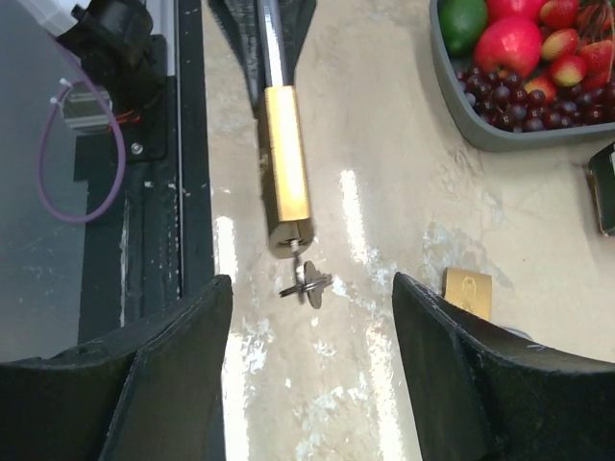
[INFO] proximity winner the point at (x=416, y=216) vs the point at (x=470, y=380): the point at (x=470, y=380)
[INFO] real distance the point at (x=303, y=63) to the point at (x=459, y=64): 21.3 centimetres
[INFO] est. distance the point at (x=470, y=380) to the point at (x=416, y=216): 39.6 centimetres
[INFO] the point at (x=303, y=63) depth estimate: 52.7 centimetres
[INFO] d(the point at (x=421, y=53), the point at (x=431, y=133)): 13.1 centimetres
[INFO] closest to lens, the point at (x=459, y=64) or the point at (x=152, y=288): the point at (x=152, y=288)
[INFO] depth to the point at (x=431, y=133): 49.1 centimetres
